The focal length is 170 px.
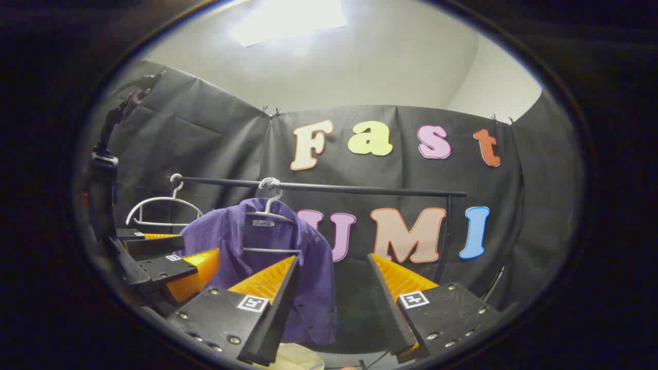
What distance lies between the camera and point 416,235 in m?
0.618

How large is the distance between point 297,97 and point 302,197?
111.3 cm

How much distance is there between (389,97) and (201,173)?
1.432 metres

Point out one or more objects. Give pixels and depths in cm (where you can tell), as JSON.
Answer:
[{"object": "hanger", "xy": [159, 208]}, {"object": "shirt", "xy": [241, 241], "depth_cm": 26.4}]

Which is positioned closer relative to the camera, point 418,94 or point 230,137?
point 230,137

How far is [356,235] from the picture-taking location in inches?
27.82

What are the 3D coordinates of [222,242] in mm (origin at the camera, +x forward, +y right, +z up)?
(258, -214, -120)

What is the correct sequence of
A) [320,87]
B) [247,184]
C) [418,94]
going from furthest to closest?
[320,87] > [418,94] > [247,184]

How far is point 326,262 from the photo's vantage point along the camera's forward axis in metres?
0.423

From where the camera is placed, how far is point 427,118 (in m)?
0.767

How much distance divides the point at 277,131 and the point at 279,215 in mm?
939

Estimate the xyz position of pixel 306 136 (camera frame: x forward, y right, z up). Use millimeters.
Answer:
(977, -150, 378)

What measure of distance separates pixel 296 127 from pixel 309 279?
1.024 m

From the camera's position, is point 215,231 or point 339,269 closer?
point 215,231

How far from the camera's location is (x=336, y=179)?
824 millimetres

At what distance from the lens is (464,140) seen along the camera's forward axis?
65.3cm

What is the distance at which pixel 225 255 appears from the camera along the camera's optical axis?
25.4cm

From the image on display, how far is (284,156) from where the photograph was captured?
3.208 feet
